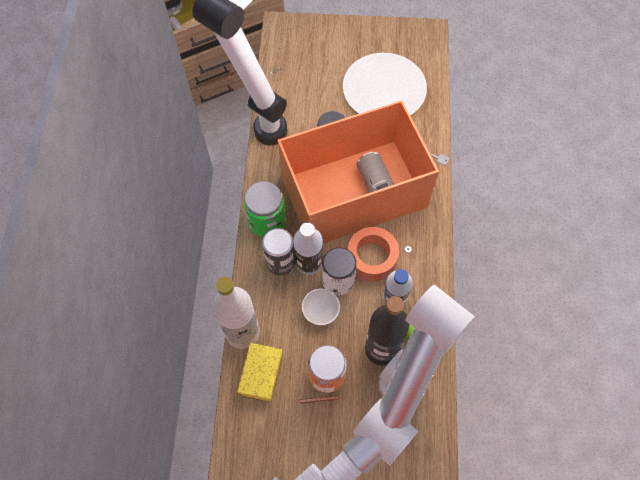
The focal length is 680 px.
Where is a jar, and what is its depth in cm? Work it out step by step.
Position in the image: (327, 368)
Edge pixels: (308, 369), (345, 369)
Apparent size = 345 − 308 = 37 px
Actual size ≈ 7.4 cm
Depth = focal length × actual size ÷ apparent size = 680 × 7.4 ÷ 37 = 136.0 cm
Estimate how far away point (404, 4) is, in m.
3.059
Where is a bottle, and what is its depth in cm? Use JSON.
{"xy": [386, 332], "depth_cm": 127.7}
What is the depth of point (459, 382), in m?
2.361
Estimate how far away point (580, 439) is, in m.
2.280
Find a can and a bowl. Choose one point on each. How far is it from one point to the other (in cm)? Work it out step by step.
Can: pixel (279, 251), depth ≈ 144.3 cm
Bowl: pixel (320, 306), depth ≈ 151.6 cm
Gap across the image ≈ 15.2 cm
Depth gap = 151.6 − 144.3 = 7.3 cm
Total distance = √(gap across the image² + depth gap²) = √(15.2² + 7.3²) = 16.9 cm
